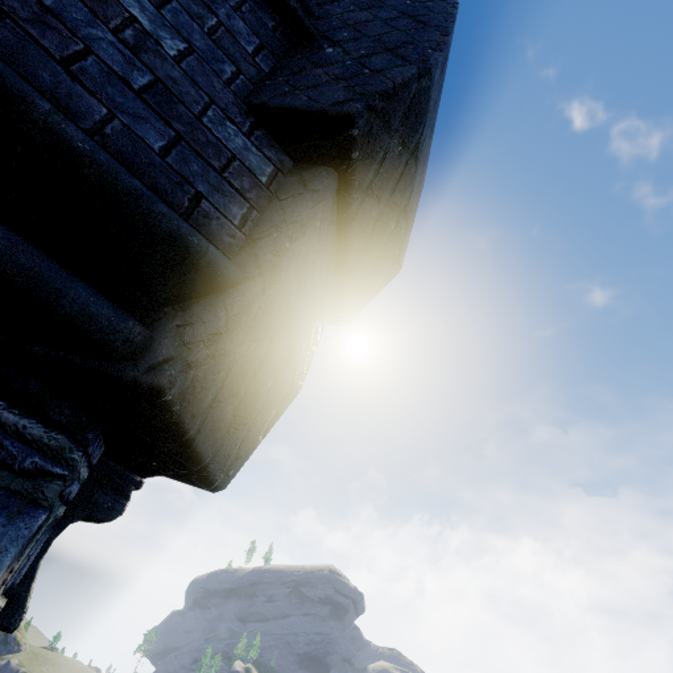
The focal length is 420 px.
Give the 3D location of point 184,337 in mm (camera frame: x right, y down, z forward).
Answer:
(-508, 6, 1356)

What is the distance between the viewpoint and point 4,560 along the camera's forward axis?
1281 millimetres

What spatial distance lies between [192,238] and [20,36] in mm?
774

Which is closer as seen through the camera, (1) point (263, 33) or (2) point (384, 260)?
(1) point (263, 33)

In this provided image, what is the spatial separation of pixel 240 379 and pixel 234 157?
0.93 meters

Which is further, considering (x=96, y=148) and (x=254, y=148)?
(x=254, y=148)

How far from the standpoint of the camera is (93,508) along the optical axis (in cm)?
206

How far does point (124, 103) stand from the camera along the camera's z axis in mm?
1486

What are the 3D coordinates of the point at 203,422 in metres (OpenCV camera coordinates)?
(-0.49, 0.32, 1.49)

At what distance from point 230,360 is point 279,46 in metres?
1.78

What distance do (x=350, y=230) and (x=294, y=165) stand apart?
0.44 metres

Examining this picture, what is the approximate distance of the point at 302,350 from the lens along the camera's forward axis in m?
2.11

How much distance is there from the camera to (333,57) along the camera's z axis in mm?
2250

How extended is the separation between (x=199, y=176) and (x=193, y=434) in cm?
98

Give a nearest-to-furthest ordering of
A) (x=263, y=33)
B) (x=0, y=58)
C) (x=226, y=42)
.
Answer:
1. (x=0, y=58)
2. (x=226, y=42)
3. (x=263, y=33)

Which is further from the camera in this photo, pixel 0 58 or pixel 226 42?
pixel 226 42

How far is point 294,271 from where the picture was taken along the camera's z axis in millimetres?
1687

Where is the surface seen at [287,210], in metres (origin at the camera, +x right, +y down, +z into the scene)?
(-0.22, -0.53, 1.81)

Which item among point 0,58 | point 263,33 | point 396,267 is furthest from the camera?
point 396,267

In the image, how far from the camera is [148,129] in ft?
4.99

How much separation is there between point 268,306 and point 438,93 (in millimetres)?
2152

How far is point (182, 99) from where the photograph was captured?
1.69m

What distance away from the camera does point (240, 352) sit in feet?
5.03
